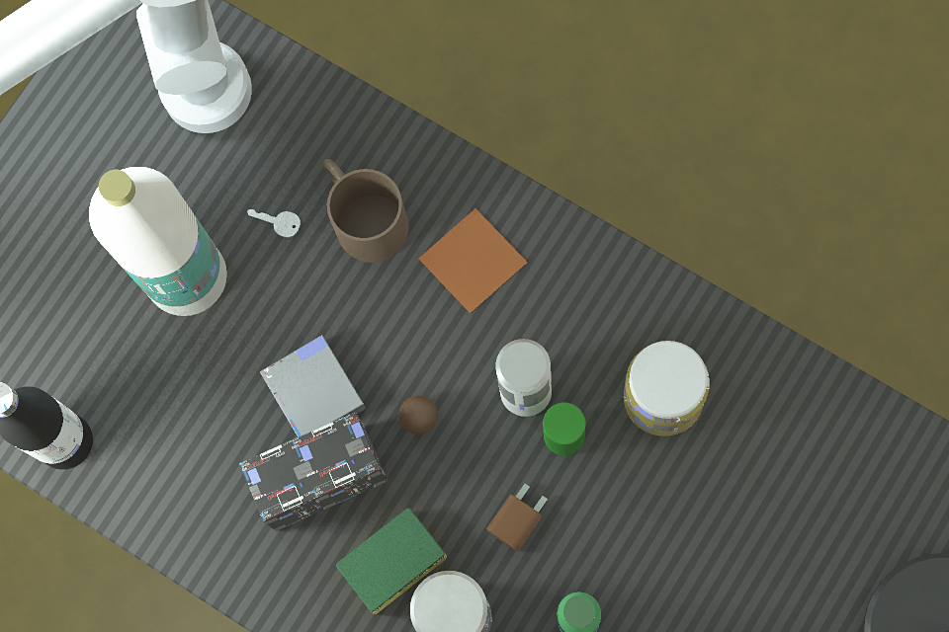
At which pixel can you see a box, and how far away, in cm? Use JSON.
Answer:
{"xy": [313, 472], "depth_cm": 178.1}

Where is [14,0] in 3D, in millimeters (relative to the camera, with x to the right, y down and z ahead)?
(-769, -528, 3016)

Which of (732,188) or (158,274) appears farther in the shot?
(732,188)

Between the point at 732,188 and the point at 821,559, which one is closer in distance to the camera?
the point at 821,559

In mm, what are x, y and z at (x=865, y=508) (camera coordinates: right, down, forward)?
(396, 195, 1826)

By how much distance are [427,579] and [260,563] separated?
211 mm

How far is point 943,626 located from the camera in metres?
1.776

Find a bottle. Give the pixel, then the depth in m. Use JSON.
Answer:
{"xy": [157, 240], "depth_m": 1.679}

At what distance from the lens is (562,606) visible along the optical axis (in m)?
1.727

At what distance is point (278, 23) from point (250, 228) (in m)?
1.127

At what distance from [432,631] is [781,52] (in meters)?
1.517

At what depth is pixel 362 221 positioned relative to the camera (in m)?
1.921

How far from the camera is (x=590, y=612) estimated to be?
1702 millimetres

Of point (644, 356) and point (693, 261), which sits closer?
point (644, 356)

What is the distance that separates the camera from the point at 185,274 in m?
1.784

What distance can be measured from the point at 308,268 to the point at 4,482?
1107 mm

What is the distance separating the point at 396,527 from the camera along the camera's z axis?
1811 mm

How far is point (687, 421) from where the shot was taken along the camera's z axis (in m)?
1.794

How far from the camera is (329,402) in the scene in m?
1.852
